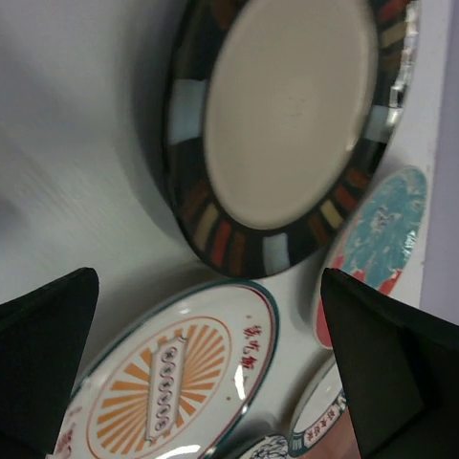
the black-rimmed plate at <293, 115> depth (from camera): 25.1 cm
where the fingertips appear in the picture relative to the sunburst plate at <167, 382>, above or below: above
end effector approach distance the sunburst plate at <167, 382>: 0.6 cm
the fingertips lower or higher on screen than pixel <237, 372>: higher
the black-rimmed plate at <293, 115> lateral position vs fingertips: right: 5.3 cm
